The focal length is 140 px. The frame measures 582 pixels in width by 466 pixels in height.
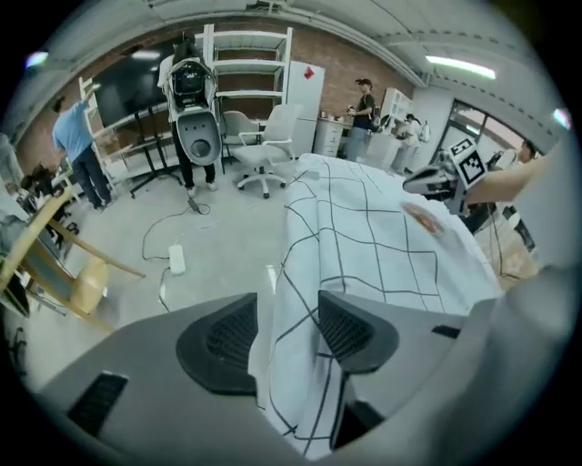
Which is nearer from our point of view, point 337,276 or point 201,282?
point 337,276

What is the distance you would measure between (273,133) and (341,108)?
2.17 m

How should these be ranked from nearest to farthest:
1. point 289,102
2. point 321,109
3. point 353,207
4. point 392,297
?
point 392,297
point 353,207
point 289,102
point 321,109

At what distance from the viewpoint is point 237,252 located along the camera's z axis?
2.872 ft

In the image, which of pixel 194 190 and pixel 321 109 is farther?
pixel 321 109

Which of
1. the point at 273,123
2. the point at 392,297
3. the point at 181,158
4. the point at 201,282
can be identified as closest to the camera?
the point at 392,297

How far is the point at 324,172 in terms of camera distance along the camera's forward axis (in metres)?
0.34

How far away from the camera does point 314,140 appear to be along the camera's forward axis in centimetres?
238.6

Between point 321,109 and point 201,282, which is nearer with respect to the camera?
point 201,282

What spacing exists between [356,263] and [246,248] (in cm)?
83.6

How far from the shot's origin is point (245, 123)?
1178 mm

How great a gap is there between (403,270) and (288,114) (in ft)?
4.65

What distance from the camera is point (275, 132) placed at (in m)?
1.19

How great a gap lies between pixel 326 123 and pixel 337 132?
0.27m

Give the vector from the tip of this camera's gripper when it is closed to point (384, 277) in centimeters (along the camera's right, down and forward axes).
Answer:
(11.6, 1.0, 4.0)

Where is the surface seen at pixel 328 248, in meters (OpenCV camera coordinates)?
(0.054, 0.026, 0.175)

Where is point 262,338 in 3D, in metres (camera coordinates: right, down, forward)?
(-0.125, 0.537, 0.556)

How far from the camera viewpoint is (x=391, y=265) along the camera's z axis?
0.16 meters

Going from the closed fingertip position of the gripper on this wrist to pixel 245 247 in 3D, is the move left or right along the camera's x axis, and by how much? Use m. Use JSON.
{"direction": "left", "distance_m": 0.296}

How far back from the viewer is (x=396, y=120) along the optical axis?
2334mm

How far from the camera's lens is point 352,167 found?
0.40m

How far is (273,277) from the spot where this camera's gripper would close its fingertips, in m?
0.73

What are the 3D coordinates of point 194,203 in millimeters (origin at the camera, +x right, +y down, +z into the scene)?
(-853, -224, 1097)

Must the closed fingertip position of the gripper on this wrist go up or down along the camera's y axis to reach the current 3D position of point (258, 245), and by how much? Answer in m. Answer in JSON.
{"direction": "down", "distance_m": 0.067}

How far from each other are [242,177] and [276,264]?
1218 mm

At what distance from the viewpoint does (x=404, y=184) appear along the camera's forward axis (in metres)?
0.26

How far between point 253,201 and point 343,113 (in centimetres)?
279.5
